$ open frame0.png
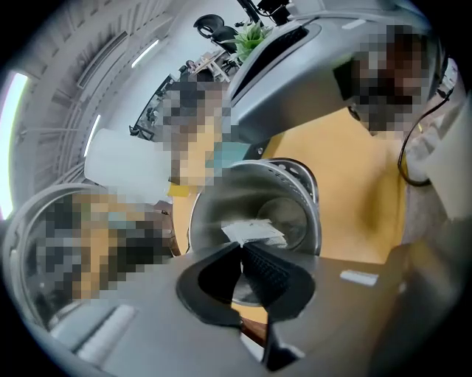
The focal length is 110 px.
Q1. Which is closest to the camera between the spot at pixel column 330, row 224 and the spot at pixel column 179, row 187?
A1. The spot at pixel column 330, row 224.

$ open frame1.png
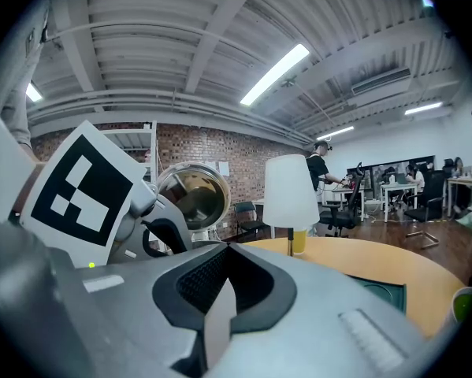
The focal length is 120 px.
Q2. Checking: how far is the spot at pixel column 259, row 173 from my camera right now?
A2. About 293.7cm.

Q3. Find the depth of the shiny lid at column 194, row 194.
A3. About 18.5cm.

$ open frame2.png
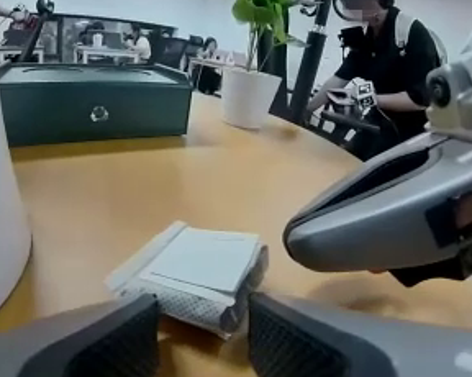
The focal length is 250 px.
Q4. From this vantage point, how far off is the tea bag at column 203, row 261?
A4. About 11.9cm.

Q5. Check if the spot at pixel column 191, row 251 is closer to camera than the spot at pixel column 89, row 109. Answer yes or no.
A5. Yes.

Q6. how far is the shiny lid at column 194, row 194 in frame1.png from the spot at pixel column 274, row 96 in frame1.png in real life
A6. About 281.5cm.

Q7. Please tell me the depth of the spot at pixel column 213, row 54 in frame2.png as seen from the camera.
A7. About 384.3cm.

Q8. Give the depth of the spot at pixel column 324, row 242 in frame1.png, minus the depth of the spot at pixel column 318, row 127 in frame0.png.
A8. 24.9cm.

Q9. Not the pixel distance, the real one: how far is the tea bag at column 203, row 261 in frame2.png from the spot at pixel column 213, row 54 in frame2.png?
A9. About 438.8cm.

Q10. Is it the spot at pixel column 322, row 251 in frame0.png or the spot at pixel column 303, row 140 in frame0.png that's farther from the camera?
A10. The spot at pixel column 303, row 140 in frame0.png.

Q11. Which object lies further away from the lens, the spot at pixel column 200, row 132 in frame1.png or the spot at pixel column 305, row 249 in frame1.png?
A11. The spot at pixel column 200, row 132 in frame1.png.

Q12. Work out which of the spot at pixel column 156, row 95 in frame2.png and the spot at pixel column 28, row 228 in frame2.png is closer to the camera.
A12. The spot at pixel column 28, row 228 in frame2.png.

